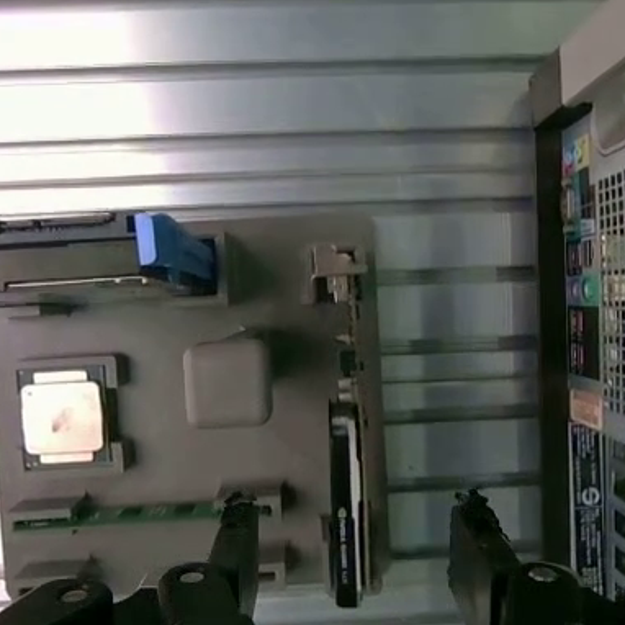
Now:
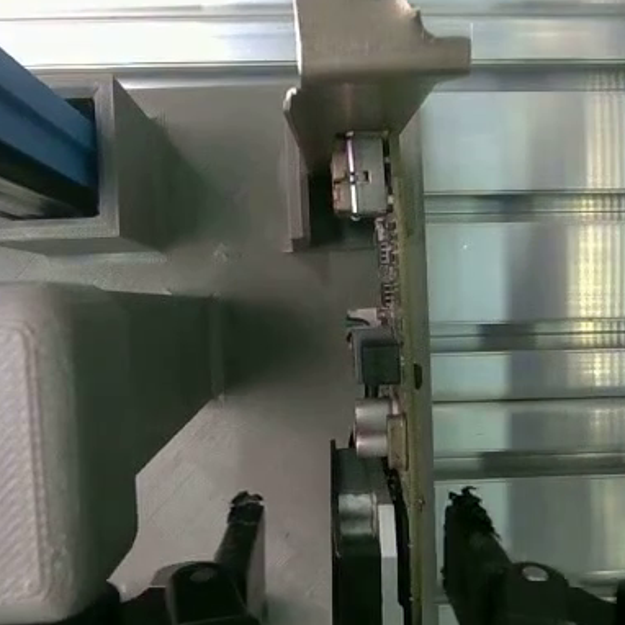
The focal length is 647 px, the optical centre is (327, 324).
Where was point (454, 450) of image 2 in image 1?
[396, 409]
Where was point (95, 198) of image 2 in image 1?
[215, 286]
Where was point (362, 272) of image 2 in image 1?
[341, 316]
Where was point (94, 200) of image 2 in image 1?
[215, 286]
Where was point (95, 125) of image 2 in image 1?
[215, 251]
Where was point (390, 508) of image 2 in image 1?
[353, 422]
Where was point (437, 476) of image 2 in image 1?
[387, 423]
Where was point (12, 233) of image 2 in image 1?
[176, 303]
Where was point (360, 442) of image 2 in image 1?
[340, 396]
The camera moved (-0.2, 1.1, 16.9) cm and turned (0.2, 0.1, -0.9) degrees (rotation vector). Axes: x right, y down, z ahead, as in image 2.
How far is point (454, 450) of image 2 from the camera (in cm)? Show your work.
In image 1: (396, 409)
Lens distortion: small
Corrected for the turn = (396, 409) rotated by (-0.2, -0.1, 0.9) degrees = (394, 412)
Parallax in x = 394 - 454 = -60 px
Pixels from centre = 394 - 327 = 67 px
Depth = (focal length · move right - pixels from centre · move ahead) / parallax = (647 · (-0.2) - 67 · 16.9) / (-60) = (-129.4 - 1132.3) / (-60) = -1261.7 / (-60) = 21.0 cm
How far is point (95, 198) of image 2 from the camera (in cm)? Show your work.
In image 1: (215, 286)
Lens distortion: small
Corrected for the turn = (215, 286) rotated by (-0.2, -0.1, 0.9) degrees = (214, 286)
Parallax in x = 214 - 95 = 119 px
Pixels from centre = 214 - 327 = -113 px
Depth = (focal length · move right - pixels from centre · move ahead) / parallax = (647 · (-0.2) - (-113) · 16.9) / 119 = (-129.4 - (-1909.7)) / 119 = 1780.3 / 119 = 15.0 cm
